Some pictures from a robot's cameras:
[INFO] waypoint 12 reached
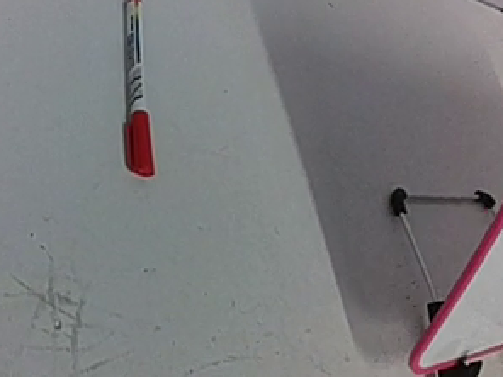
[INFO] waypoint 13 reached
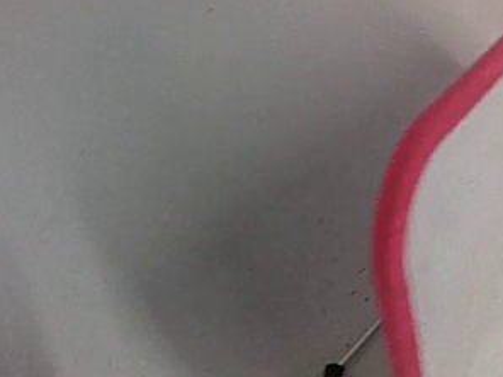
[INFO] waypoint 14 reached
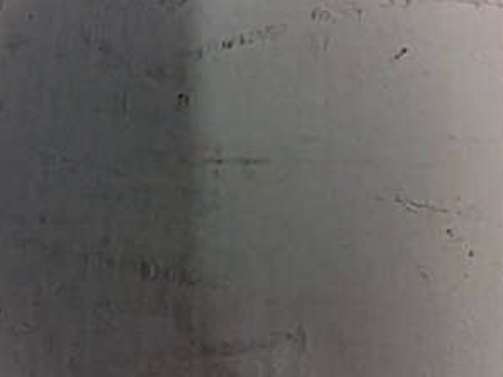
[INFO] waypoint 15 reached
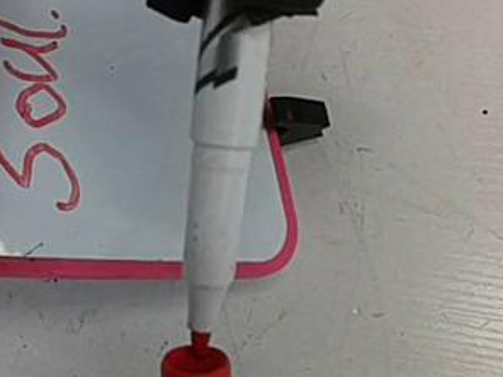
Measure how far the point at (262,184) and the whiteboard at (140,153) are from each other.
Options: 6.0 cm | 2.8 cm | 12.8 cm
6.0 cm

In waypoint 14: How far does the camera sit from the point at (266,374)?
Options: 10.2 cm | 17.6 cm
10.2 cm

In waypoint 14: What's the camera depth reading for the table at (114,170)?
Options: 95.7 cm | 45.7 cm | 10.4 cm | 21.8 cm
10.4 cm

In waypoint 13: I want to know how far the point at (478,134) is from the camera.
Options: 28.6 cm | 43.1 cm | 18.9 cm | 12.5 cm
12.5 cm

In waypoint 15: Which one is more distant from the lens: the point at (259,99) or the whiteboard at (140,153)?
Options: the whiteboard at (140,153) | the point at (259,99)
the whiteboard at (140,153)

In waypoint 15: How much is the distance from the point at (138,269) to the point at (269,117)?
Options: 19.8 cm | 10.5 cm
10.5 cm

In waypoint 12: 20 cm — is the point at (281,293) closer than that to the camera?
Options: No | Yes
No

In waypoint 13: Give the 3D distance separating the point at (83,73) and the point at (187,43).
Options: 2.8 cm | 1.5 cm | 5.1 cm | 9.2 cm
9.2 cm

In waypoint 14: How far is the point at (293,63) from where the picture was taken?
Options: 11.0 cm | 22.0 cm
11.0 cm

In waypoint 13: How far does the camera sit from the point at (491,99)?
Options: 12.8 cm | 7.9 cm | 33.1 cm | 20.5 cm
12.8 cm

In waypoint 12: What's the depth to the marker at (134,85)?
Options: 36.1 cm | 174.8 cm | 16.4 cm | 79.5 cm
36.1 cm

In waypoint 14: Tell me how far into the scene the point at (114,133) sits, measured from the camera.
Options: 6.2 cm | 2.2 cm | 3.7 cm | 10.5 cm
10.5 cm

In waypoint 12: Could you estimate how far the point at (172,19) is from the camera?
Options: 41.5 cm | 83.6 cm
41.5 cm

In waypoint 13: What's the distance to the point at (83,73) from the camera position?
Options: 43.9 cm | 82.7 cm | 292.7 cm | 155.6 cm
43.9 cm

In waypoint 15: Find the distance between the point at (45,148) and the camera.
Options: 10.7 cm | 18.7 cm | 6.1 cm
18.7 cm

